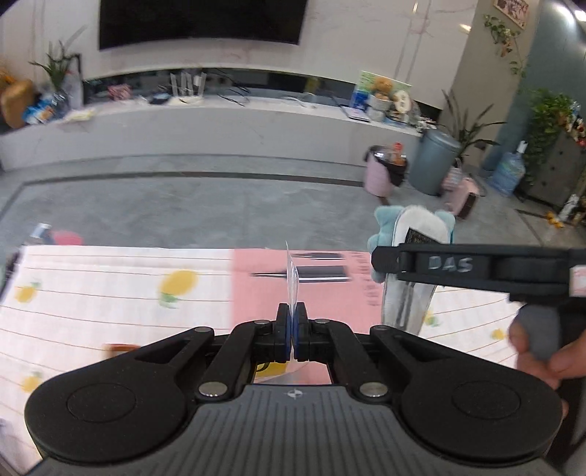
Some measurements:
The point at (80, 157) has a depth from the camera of 1270 millimetres.
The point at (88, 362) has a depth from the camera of 272 millimetres.
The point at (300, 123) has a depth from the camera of 1404 millimetres.
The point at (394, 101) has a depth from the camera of 1499 millimetres.
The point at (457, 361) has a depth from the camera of 61 millimetres.
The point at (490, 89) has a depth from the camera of 1475 millimetres.
